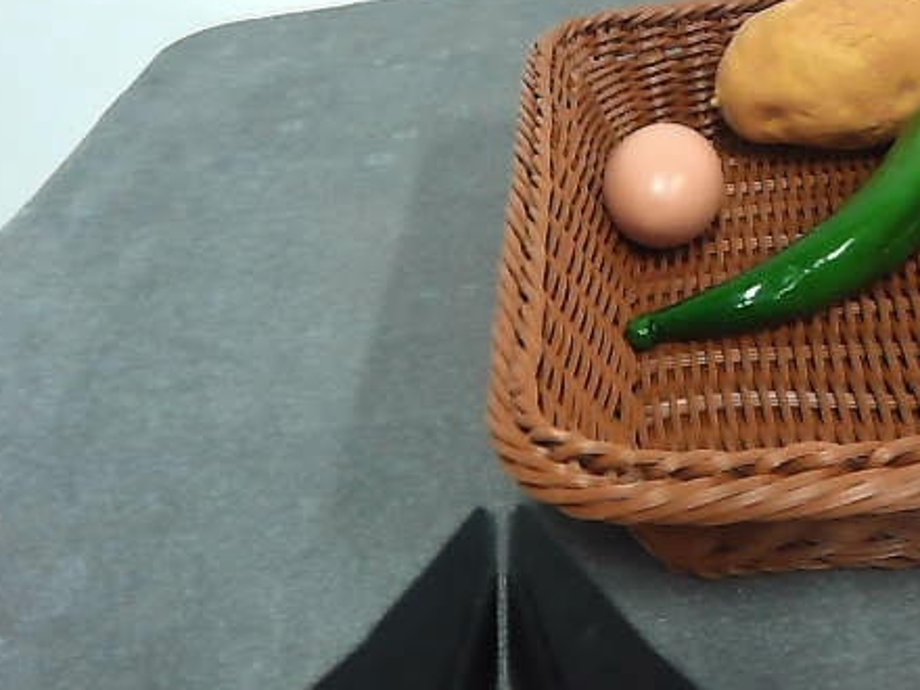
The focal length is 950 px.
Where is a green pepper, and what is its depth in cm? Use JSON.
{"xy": [822, 247], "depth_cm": 30.2}
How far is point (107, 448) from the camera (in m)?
0.330
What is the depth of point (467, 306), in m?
0.368
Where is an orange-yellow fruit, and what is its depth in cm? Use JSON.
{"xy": [841, 59], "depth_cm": 35.3}
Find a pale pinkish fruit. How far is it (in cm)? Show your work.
Position in the image: (665, 185)
Opposite edges: (662, 124), (662, 247)
Apparent size = 247 − 124 = 123 px
Actual size ≈ 4.6 cm
Distance from the camera = focal length × actual size / apparent size = 950 × 4.6 / 123 = 35.5 cm
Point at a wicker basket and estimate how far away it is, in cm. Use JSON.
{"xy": [801, 477], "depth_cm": 19.4}
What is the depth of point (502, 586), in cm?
24.5
